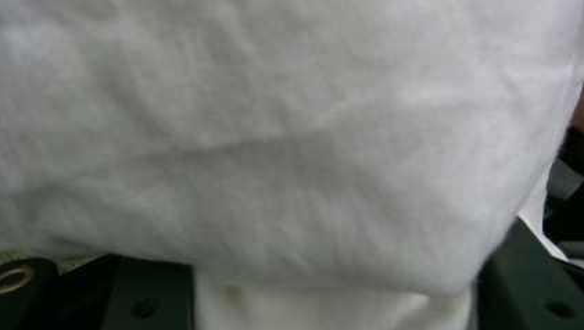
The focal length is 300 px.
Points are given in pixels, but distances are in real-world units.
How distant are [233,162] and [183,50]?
0.027 m

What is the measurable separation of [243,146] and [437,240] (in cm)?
4.5

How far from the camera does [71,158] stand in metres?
0.065

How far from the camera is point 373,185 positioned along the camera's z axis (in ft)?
0.206

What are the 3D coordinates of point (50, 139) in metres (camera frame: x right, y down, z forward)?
(-0.052, -0.006, 0.064)

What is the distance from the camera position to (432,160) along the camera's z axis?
6.2cm

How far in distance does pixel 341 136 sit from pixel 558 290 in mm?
54

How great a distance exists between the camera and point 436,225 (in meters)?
0.061

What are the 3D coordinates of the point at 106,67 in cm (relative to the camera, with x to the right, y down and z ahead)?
(-4.0, -2.1, 6.4)

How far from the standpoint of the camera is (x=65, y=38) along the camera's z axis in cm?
6.3

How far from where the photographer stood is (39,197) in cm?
6.6

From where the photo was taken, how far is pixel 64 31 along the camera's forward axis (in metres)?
0.063

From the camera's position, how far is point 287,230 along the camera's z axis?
6.6cm

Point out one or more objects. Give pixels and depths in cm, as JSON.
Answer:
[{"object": "white cloth", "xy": [289, 137], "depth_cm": 6.5}]
